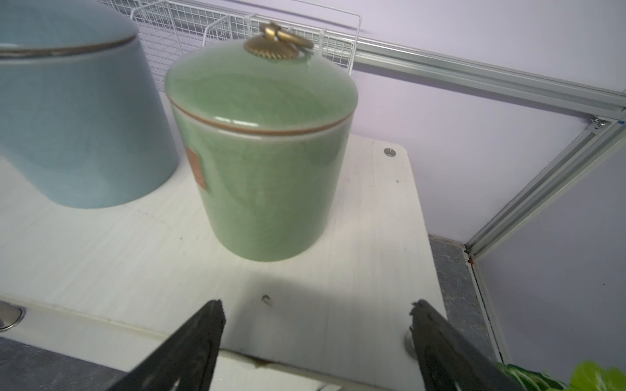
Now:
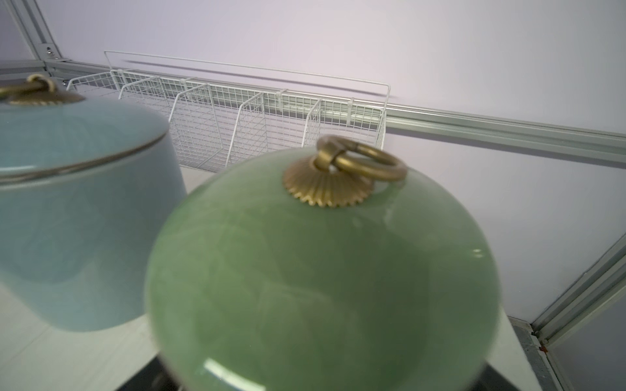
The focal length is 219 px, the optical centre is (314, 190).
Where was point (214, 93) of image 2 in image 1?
[175, 13]
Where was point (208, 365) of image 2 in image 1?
moved
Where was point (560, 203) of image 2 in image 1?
[499, 142]
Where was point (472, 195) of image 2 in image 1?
[429, 134]
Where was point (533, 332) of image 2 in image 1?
[465, 250]
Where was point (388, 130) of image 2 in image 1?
[359, 66]
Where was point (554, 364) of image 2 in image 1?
[476, 272]
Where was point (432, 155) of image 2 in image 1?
[398, 94]
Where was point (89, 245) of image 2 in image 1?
[83, 129]
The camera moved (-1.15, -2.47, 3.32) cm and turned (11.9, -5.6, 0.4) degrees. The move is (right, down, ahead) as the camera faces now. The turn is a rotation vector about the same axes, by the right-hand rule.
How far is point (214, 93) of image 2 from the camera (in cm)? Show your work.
Match in image 1: (175, 13)
Lens distortion: small, but non-square pixels can throw off triangulation
Estimated depth ≈ 40.4 cm
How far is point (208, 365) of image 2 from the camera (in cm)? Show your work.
Match in image 1: it moved, so can't triangulate
Estimated depth ≈ 5.4 cm
